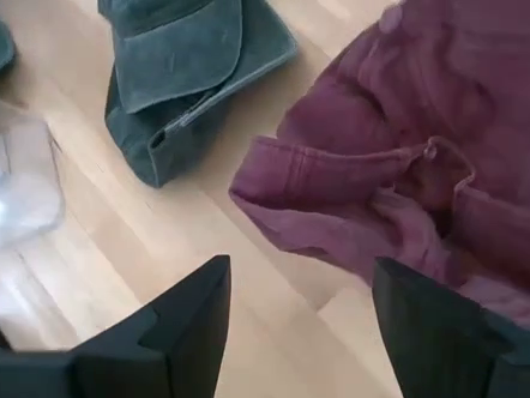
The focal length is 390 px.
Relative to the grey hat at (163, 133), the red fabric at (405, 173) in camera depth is closer.
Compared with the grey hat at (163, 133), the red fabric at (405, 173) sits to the right in the photo.
